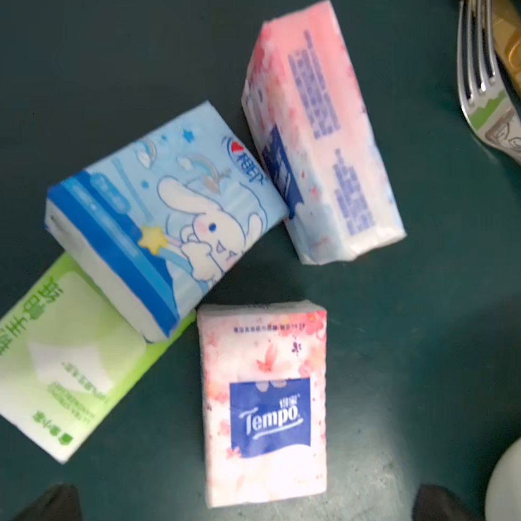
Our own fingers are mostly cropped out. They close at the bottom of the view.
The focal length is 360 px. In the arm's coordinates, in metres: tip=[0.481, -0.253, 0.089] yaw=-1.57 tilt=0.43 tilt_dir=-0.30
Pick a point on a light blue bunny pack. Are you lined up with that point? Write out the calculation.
Light blue bunny pack: pixel (168, 223)
Where the gripper would land: (237, 451)
Offset right in the image ≈ -0.022 m
Offset up in the image ≈ 0.074 m
Image right, in the arm's axes = (cos(yaw), sin(yaw)) = (cos(-1.57), sin(-1.57)) = (0.001, -1.000)
Image up, in the arm's axes = (-sin(yaw), cos(yaw)) = (1.000, 0.001)
Move = offset right × image right + offset up × image up = -0.022 × (0.001, -1.000) + 0.074 × (1.000, 0.001) = (0.074, 0.022) m
New position = tip + move = (0.481, -0.253) + (0.074, 0.022) = (0.555, -0.231) m
Length of the move = √(0.074² + 0.022²) = 0.077 m
Lined up (within 0.02 m)? 0.077 ≥ 0.02, so no
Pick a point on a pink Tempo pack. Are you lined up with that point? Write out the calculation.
Pink Tempo pack: pixel (262, 404)
Where the gripper would land: (237, 451)
Offset right in the image ≈ 0.009 m
Offset up in the image ≈ 0.016 m
Image right, in the arm's axes = (cos(yaw), sin(yaw)) = (cos(-1.57), sin(-1.57)) = (0.001, -1.000)
Image up, in the arm's axes = (-sin(yaw), cos(yaw)) = (1.000, 0.001)
Move = offset right × image right + offset up × image up = 0.009 × (0.001, -1.000) + 0.016 × (1.000, 0.001) = (0.016, -0.009) m
New position = tip + move = (0.481, -0.253) + (0.016, -0.009) = (0.497, -0.262) m
Length of the move = √(0.016² + (-0.009)²) = 0.018 m
Lined up (within 0.02 m)? 0.018 < 0.02, so yes
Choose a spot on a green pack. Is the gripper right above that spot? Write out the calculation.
Green pack: pixel (55, 358)
Where the gripper would land: (237, 451)
Offset right in the image ≈ -0.065 m
Offset up in the image ≈ 0.031 m
Image right, in the arm's axes = (cos(yaw), sin(yaw)) = (cos(-1.57), sin(-1.57)) = (0.001, -1.000)
Image up, in the arm's axes = (-sin(yaw), cos(yaw)) = (1.000, 0.001)
Move = offset right × image right + offset up × image up = -0.065 × (0.001, -1.000) + 0.031 × (1.000, 0.001) = (0.031, 0.065) m
New position = tip + move = (0.481, -0.253) + (0.031, 0.065) = (0.512, -0.188) m
Length of the move = √(0.031² + 0.065²) = 0.072 m
Lined up (within 0.02 m)? 0.072 ≥ 0.02, so no
